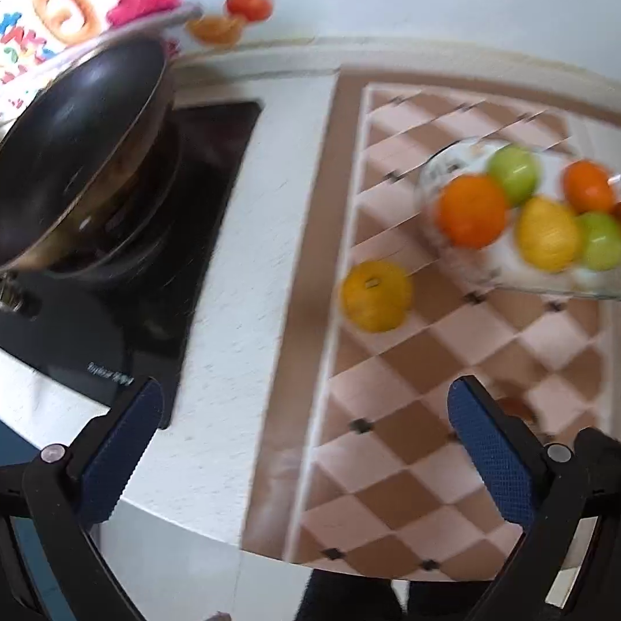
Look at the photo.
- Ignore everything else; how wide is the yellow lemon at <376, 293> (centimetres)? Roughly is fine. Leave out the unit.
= 5
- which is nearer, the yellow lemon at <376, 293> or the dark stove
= yellow lemon
